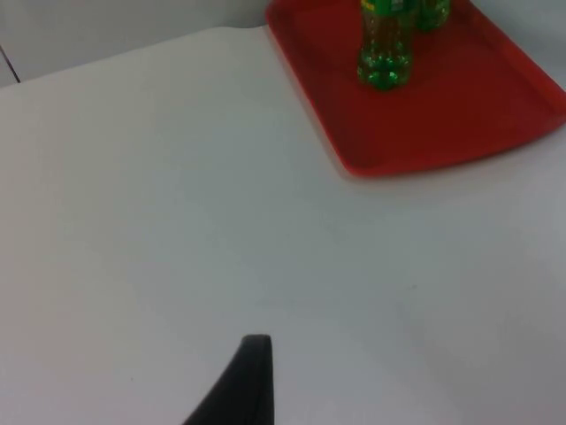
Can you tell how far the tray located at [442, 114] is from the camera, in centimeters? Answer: About 59.1 centimeters.
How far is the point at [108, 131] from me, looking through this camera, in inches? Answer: About 24.3 inches.
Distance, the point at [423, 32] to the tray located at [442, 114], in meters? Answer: About 0.162 meters.
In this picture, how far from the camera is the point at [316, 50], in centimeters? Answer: About 68.6 centimeters.
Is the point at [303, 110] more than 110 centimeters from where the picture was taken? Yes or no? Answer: No.
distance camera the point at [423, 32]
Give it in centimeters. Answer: About 69.4 centimeters.
